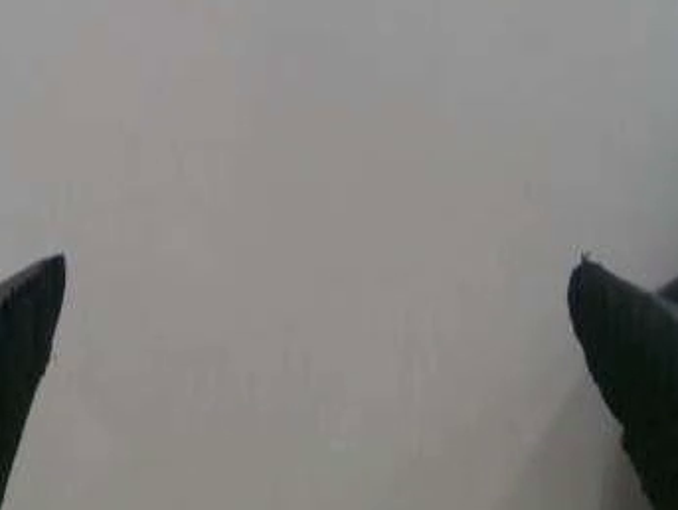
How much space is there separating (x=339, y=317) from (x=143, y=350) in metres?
0.122

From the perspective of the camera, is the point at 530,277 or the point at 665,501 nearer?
the point at 665,501

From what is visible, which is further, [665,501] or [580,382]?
[580,382]

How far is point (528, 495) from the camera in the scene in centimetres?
40.5

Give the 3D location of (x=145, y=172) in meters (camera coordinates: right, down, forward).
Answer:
(-0.117, -0.037, 0.379)

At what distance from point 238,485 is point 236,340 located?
69 mm

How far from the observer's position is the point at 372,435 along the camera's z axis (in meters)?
0.397

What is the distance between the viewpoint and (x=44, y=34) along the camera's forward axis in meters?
0.369

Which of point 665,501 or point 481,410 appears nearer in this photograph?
point 665,501

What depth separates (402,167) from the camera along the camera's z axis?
38.9 cm

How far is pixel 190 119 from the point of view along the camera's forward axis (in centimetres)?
37.9

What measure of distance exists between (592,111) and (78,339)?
324 millimetres

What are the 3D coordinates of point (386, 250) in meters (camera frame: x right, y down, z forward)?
(0.027, -0.002, 0.391)

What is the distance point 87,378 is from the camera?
0.383 meters

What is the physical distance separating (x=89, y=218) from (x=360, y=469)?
203 millimetres

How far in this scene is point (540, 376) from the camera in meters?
0.401

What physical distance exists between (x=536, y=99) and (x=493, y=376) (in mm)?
125

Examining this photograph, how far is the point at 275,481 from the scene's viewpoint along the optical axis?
39.5 cm

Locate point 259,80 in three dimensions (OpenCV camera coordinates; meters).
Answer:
(-0.048, -0.077, 0.381)

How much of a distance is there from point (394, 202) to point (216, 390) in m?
0.138

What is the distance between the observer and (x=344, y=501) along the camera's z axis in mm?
398
